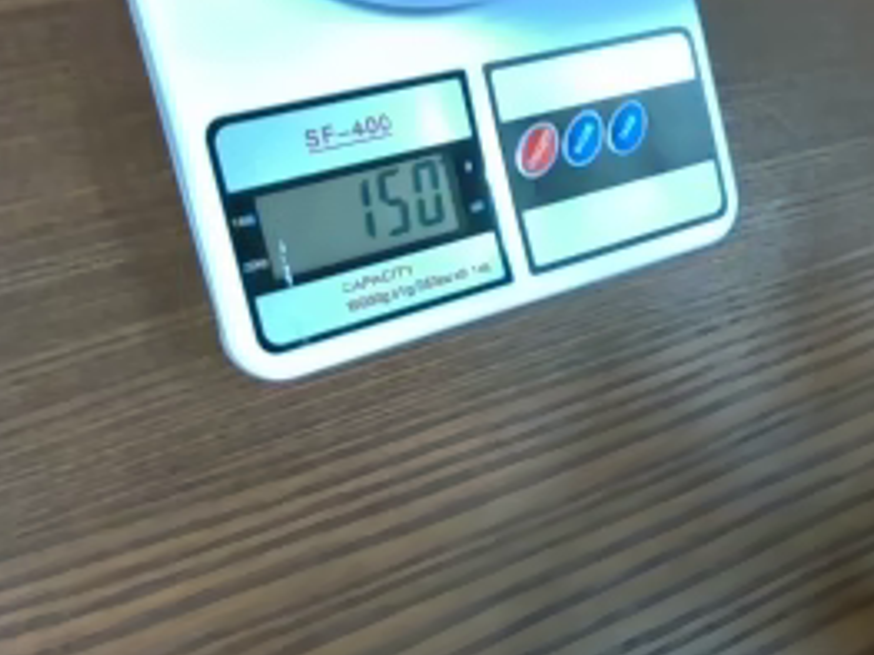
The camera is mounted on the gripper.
The grey display at [380, 211] is approximately 20 millimetres in width.
In real life, the grey display at [380, 211] is about 48 millimetres long.
The distance of the grey display at [380, 211] from the scale at [446, 121] is about 29 millimetres.
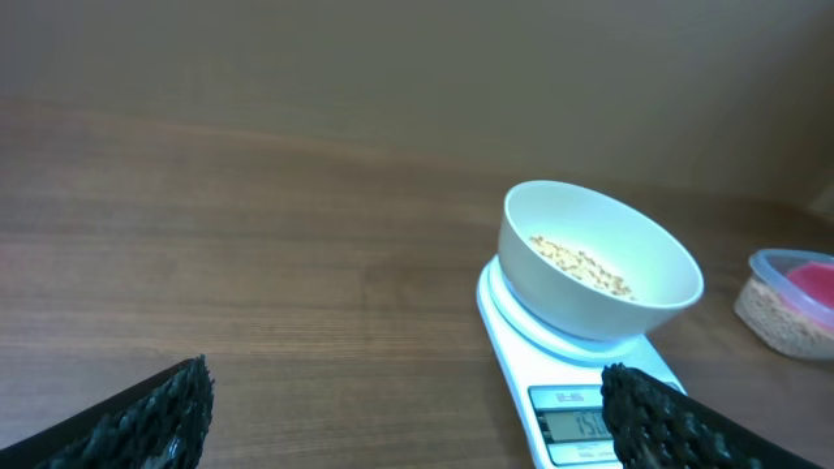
The white bowl at [557, 210] is approximately 138 millimetres in width.
The distance of the white bowl at [557, 210] from the scale at [551, 362] is about 157 millimetres.
